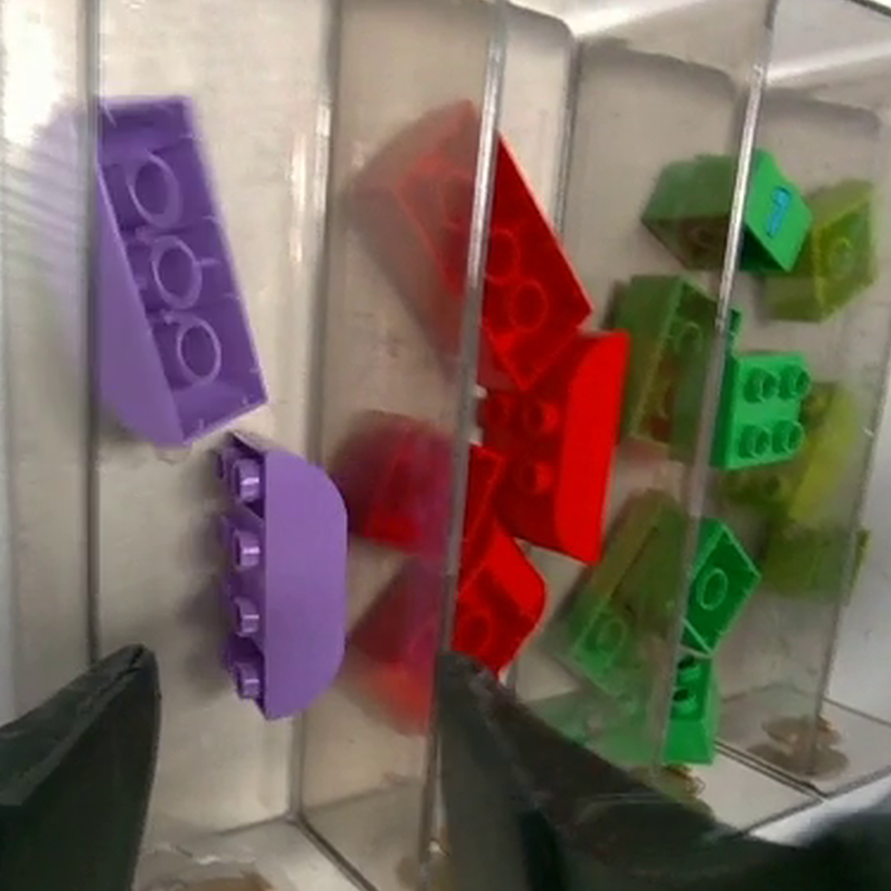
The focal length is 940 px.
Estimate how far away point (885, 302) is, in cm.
28.6
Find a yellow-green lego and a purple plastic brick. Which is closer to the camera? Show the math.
Yellow-green lego: at (832, 272), depth ≈ 28.9 cm
Purple plastic brick: at (283, 519), depth ≈ 20.9 cm
Comparison: 20.9 < 28.9
Answer: purple plastic brick
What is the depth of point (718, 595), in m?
0.292
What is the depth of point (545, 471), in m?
0.248
